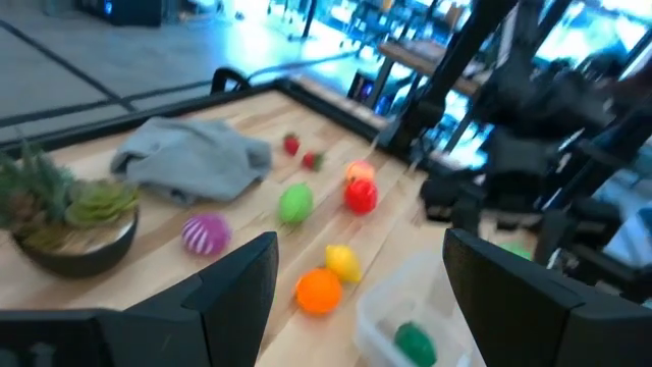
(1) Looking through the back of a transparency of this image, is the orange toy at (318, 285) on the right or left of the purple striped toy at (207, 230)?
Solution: left
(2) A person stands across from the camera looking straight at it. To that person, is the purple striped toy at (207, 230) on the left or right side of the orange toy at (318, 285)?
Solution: right
